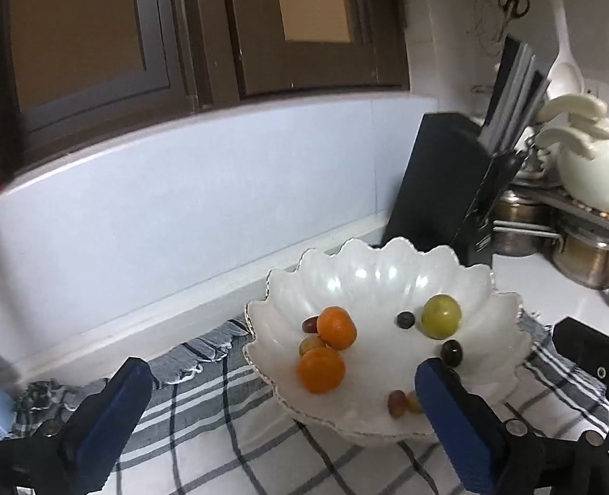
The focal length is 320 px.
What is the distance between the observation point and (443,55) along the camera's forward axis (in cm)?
48.5

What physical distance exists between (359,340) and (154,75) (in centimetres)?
44.4

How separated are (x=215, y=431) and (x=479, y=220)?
0.383 m

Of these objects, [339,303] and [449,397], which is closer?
[449,397]

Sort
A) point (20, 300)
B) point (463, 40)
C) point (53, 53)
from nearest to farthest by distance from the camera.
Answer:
point (20, 300)
point (53, 53)
point (463, 40)

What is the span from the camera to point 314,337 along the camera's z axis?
331 mm

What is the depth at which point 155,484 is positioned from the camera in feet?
0.655

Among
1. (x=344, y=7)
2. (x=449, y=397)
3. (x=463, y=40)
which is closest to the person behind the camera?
(x=449, y=397)

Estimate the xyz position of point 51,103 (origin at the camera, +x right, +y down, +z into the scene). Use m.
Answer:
(-0.336, -0.205, 0.304)

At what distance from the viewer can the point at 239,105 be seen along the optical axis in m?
0.389

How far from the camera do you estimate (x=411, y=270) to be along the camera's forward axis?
392 mm

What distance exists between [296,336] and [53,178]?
12.01 inches

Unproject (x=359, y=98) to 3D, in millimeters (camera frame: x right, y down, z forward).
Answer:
(83, -219, 435)

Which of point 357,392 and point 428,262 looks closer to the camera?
point 357,392

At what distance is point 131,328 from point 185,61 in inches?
14.32

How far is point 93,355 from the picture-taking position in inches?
11.81

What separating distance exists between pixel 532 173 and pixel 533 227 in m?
0.085

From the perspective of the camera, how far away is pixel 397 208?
0.447m

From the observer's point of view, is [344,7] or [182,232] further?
[344,7]

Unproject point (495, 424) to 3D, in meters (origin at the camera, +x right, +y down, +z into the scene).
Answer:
(0.054, 0.047, 0.067)

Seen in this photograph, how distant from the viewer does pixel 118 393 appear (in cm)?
7.8

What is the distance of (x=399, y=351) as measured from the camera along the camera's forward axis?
0.320 meters

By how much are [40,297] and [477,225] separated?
52.2 centimetres
